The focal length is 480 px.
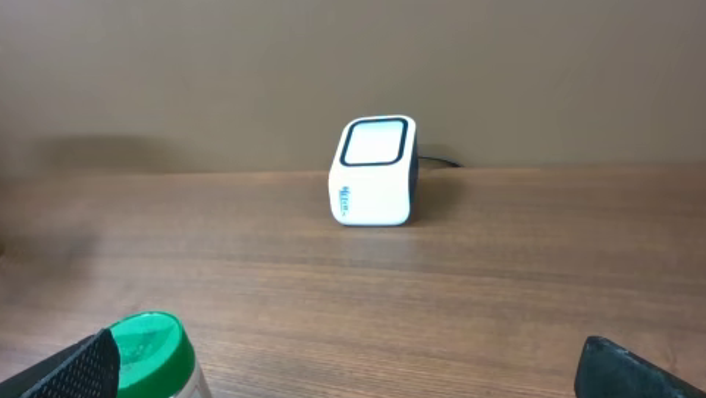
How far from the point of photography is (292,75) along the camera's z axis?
644 mm

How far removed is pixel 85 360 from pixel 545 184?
1.776 ft

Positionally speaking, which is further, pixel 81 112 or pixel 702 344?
pixel 81 112

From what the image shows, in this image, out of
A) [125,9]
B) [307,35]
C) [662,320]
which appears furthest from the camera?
[125,9]

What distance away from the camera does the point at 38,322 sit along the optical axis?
462mm

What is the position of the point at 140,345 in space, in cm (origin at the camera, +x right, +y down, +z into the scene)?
(-12.2, 8.4, 27.3)

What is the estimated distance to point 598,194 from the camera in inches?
20.16

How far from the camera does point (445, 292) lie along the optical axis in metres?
0.406

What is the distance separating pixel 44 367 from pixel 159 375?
0.199m

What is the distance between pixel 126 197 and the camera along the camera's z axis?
2.384 ft

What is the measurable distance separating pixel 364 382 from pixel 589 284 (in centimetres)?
19.9

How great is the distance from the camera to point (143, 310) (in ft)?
1.480

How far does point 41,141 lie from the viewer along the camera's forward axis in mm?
858

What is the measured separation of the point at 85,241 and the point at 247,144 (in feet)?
0.839

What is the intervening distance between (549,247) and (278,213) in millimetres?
315

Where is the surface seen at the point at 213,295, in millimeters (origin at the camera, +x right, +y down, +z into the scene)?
(-133, 92, 455)

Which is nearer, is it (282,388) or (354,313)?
(282,388)

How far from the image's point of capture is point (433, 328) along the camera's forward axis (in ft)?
1.213

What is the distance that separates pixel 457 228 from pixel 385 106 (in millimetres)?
212

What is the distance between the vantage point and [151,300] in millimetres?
467

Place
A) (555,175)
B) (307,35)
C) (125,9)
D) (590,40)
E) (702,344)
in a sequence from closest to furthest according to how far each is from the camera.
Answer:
(702,344) → (590,40) → (555,175) → (307,35) → (125,9)

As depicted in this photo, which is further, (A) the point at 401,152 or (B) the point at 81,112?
(B) the point at 81,112

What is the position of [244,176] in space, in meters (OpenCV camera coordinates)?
(-0.165, -0.034, 0.722)
